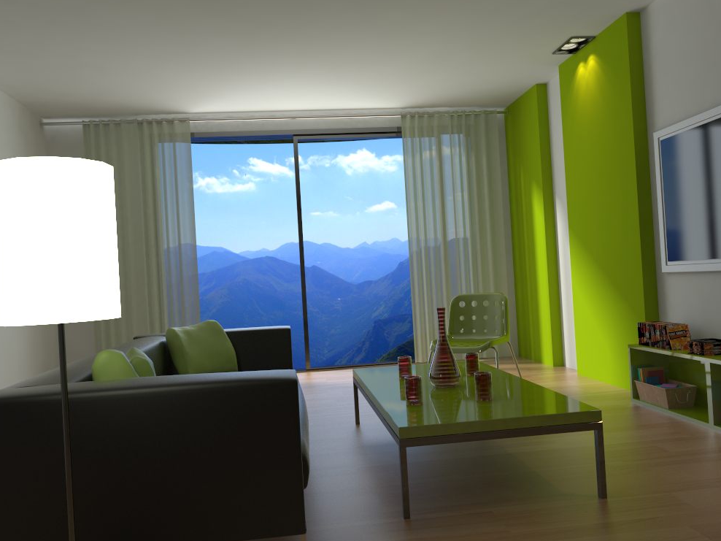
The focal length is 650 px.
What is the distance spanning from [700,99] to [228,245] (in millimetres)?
9826

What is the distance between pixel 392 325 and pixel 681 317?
8824 millimetres

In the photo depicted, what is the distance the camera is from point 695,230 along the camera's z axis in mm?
3913

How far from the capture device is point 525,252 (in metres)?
6.50

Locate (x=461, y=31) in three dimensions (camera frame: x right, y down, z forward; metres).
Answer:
(0.72, -1.70, 4.62)

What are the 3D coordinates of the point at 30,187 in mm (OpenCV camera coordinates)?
(-776, -194, 1528)

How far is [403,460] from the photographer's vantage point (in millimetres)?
2435

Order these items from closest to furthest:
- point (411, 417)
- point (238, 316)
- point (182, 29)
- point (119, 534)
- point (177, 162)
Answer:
point (119, 534) < point (411, 417) < point (182, 29) < point (177, 162) < point (238, 316)

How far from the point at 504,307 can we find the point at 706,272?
1328 millimetres

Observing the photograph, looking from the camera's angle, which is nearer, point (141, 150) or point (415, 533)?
point (415, 533)

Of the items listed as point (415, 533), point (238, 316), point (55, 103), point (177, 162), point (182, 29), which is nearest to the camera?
point (415, 533)

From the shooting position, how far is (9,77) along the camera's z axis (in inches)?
199

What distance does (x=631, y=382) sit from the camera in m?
4.27

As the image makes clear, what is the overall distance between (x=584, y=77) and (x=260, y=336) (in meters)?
3.21

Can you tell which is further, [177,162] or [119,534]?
[177,162]

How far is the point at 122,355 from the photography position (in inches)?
86.9

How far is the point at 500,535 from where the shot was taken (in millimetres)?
2231

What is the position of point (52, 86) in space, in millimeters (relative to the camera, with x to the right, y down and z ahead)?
(-2529, -1508, 5331)

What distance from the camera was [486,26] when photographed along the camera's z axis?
4.55 metres

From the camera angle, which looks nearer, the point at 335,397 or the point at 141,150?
the point at 335,397

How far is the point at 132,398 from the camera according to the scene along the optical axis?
192 cm

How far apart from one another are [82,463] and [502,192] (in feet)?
18.6

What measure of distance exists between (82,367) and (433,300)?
450cm
